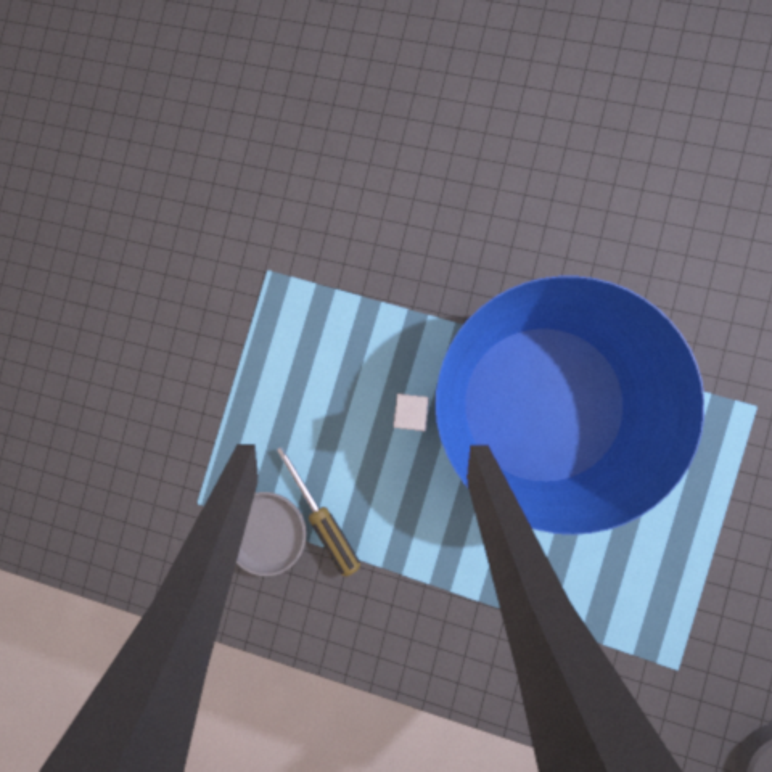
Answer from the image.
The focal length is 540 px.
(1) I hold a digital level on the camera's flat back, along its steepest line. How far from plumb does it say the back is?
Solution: About 85 deg.
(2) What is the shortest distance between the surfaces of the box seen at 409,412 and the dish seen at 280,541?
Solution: About 138 millimeters.
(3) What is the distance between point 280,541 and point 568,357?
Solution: About 355 millimeters.
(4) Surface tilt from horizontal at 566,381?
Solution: About 0 deg.
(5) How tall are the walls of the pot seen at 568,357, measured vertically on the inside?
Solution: About 96 millimeters.
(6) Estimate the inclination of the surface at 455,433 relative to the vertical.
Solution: About 20 deg.
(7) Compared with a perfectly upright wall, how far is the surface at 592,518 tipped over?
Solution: About 12 deg.
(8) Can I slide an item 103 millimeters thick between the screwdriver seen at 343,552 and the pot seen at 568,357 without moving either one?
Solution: Yes.
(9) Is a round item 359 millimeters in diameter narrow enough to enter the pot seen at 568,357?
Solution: No.
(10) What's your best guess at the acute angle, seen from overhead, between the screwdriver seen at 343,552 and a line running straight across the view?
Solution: About 58 deg.
